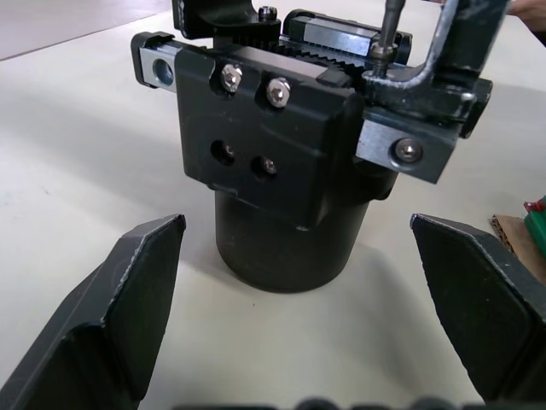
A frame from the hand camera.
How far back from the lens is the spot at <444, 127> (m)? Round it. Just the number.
0.06
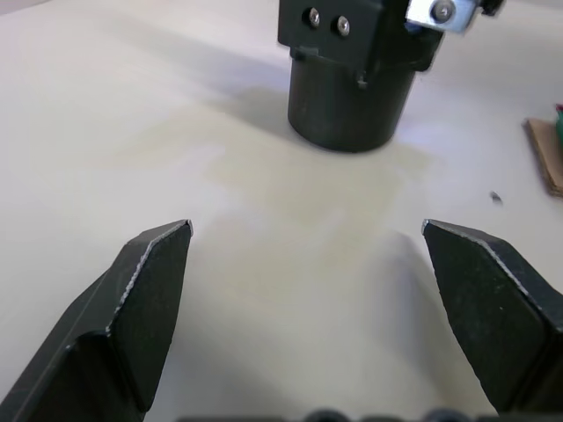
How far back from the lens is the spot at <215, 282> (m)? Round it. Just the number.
0.10
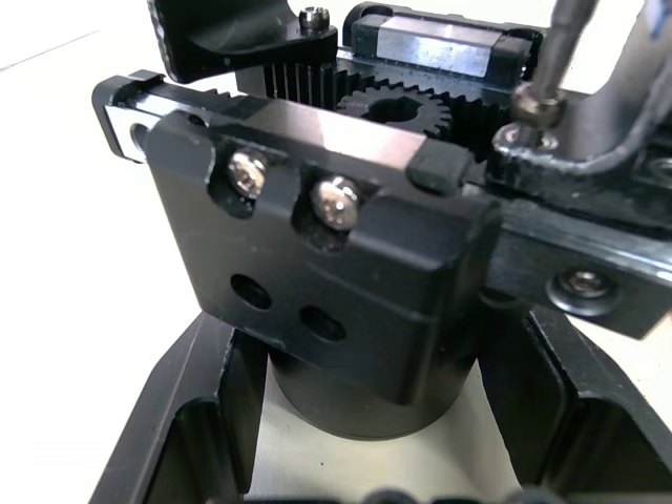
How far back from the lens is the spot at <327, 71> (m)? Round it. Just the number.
0.07
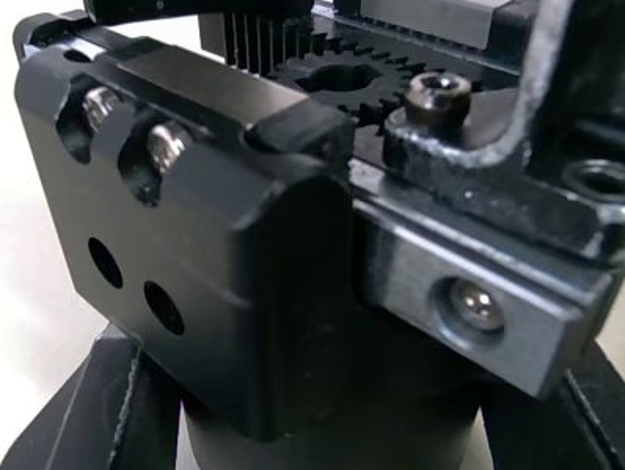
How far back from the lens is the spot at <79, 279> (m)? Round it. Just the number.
0.07
